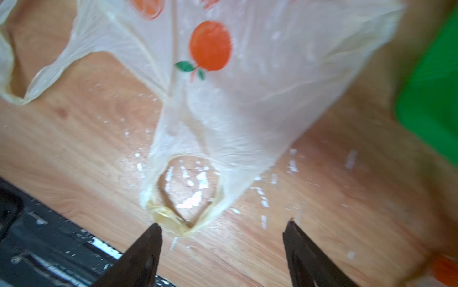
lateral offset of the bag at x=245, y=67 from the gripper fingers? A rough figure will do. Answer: 0.03 metres to the right
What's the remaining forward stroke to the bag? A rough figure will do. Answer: approx. 0.18 metres
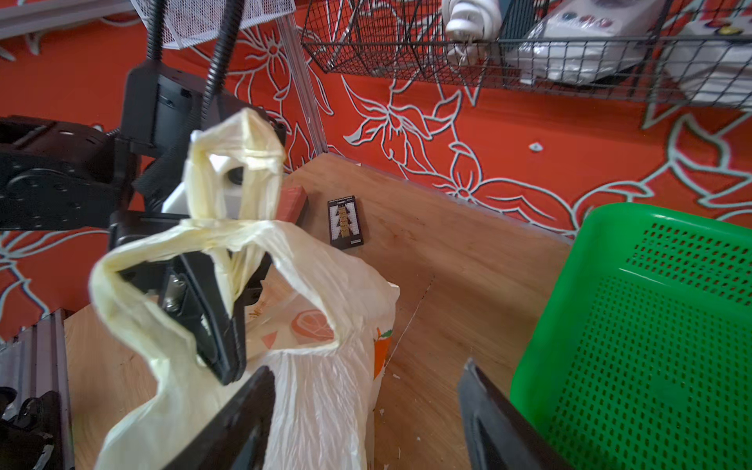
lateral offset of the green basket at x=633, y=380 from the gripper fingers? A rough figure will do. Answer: 0.31 metres to the right
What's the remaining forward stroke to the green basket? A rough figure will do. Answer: approx. 0.14 metres
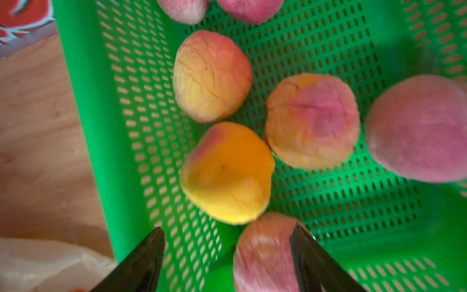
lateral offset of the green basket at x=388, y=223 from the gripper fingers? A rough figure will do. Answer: 0.15 metres to the right
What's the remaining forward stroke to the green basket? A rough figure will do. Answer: approx. 0.04 metres
